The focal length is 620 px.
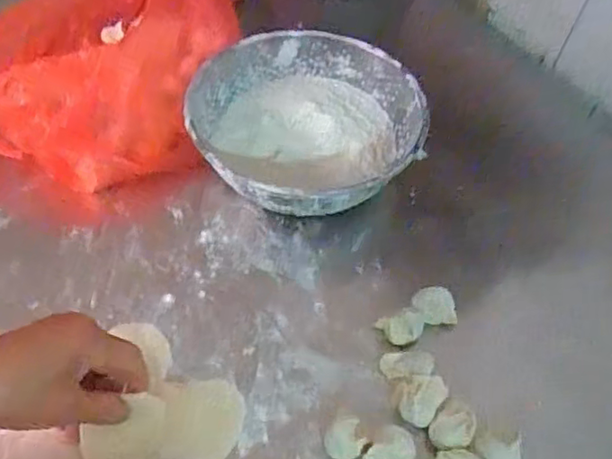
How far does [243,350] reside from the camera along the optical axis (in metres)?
0.526

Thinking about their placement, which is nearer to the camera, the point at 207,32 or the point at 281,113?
the point at 281,113

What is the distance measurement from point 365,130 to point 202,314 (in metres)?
0.255

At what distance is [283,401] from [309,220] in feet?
0.583

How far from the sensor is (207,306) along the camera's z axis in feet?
1.794

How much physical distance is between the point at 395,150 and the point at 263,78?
0.543ft

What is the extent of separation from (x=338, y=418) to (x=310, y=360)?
0.186 ft

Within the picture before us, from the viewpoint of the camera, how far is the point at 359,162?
609 mm

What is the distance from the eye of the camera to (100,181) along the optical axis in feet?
1.967

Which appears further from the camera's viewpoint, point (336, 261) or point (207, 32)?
point (207, 32)

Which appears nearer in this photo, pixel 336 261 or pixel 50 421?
pixel 50 421

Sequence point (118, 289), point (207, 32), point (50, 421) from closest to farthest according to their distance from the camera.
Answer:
point (50, 421)
point (118, 289)
point (207, 32)

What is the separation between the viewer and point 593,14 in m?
0.766

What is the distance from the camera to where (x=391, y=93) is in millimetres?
641

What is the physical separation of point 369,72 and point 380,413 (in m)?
0.353

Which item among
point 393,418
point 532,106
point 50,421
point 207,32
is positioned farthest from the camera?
point 532,106

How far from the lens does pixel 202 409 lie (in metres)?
0.493

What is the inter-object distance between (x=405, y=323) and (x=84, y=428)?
0.856 feet

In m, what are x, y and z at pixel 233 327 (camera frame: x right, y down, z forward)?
(-0.063, 0.085, 0.538)

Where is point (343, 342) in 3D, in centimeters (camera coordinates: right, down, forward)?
(3.2, 9.7, 53.1)

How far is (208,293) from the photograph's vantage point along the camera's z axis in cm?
55.3

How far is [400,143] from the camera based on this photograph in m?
0.612

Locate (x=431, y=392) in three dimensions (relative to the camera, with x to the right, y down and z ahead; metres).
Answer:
(0.098, 0.128, 0.485)
